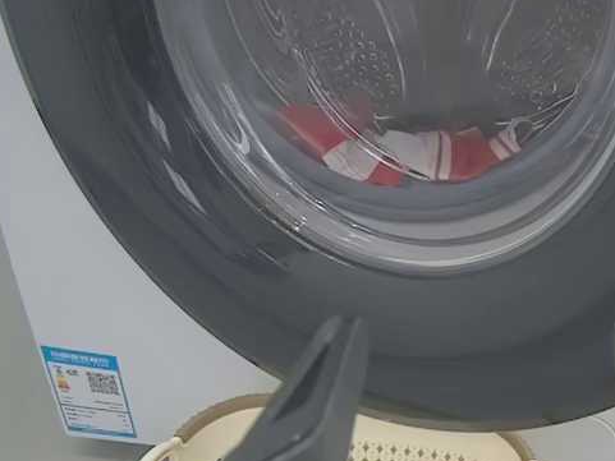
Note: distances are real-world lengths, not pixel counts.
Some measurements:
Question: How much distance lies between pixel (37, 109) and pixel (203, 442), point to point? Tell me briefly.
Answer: The straight-line distance between pixel (37, 109) and pixel (203, 442) is 26.9 cm.

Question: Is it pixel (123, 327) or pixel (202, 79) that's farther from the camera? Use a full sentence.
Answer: Comparing how far pixel (123, 327) and pixel (202, 79) are from the camera, the farther is pixel (123, 327).

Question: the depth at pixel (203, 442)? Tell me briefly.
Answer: Pixel (203, 442) appears at a camera distance of 53.3 cm.

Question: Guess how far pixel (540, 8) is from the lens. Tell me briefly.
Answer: The z-distance from the camera to pixel (540, 8) is 41.7 cm.

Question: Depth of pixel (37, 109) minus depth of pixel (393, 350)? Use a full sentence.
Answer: Relative to the camera, pixel (37, 109) is deeper than pixel (393, 350) by 8.3 cm.

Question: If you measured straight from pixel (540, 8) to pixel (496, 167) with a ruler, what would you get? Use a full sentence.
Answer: A straight line from pixel (540, 8) to pixel (496, 167) would be 11.7 cm long.

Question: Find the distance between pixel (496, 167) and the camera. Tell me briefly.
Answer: The distance between the lens and pixel (496, 167) is 46.1 cm.

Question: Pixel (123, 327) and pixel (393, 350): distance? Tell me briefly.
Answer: The estimated distance from pixel (393, 350) to pixel (123, 327) is 28.4 cm.

